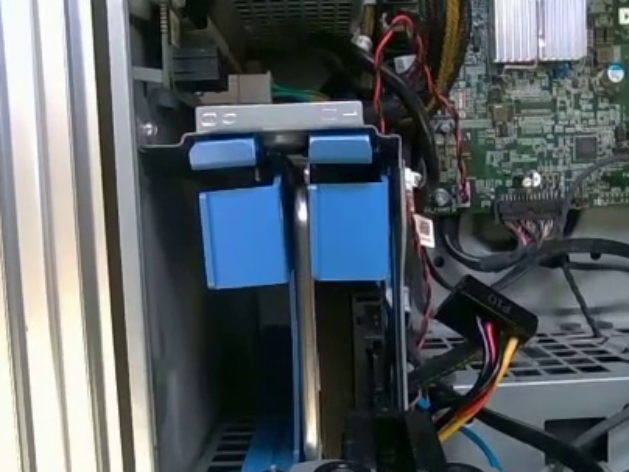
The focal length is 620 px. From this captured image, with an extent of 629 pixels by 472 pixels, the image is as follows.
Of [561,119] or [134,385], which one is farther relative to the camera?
[561,119]

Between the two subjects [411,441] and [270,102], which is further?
[270,102]

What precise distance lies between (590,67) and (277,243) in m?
0.21

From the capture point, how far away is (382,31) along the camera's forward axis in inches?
11.27

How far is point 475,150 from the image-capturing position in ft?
0.97

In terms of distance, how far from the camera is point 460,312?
0.537 feet

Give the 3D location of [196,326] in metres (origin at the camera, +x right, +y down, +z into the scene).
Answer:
(-0.042, 0.033, 0.225)

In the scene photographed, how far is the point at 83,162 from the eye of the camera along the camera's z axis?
1.061ft

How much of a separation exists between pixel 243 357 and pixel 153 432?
0.468ft

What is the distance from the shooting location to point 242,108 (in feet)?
0.54

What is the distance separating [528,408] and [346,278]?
0.10 m

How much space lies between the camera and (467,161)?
296mm

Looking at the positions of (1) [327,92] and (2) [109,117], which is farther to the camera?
(1) [327,92]

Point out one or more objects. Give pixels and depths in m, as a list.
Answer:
- disk [352, 234]: 0.164 m

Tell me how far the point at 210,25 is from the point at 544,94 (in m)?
0.17

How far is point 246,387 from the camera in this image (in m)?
0.30

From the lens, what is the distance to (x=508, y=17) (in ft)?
0.94

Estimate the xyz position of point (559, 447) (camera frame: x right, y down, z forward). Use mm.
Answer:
(86, 74, 209)
